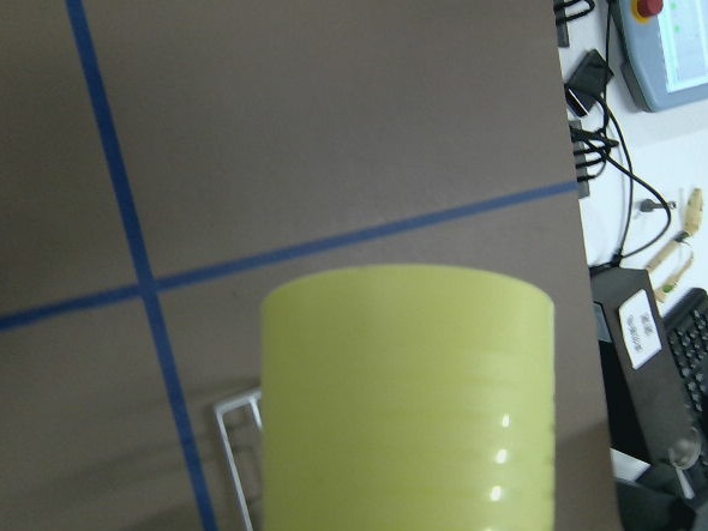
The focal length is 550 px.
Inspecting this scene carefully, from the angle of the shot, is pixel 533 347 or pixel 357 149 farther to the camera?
pixel 357 149

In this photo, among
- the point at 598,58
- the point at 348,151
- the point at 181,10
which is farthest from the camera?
the point at 598,58

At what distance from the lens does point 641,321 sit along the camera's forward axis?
64.0cm

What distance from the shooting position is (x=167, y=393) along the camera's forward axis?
387mm

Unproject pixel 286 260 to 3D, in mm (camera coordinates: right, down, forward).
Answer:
(-51, -4, 417)

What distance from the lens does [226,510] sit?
41.0 cm

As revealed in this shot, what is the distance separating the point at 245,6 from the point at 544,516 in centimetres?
37.3

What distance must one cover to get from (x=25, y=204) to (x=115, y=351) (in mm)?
109

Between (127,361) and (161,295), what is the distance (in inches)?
1.94

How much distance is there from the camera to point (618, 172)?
70.2cm

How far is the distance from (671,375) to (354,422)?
67.2 centimetres

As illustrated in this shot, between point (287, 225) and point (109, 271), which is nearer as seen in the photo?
point (109, 271)

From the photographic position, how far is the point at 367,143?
0.439 metres

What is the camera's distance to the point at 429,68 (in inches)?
18.06

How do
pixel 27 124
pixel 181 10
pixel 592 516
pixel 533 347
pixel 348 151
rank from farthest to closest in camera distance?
pixel 592 516
pixel 348 151
pixel 181 10
pixel 27 124
pixel 533 347

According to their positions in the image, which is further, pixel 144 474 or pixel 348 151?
pixel 348 151

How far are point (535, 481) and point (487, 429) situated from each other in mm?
24

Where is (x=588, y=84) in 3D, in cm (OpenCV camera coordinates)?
(27.3, -21.1, 64.9)

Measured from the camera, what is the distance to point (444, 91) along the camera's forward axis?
0.466 m

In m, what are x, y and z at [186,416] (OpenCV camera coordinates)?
(-0.119, 0.108, 0.393)

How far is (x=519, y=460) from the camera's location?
13.8 centimetres

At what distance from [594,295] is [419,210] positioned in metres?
0.288

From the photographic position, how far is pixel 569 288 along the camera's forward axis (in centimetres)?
54.0
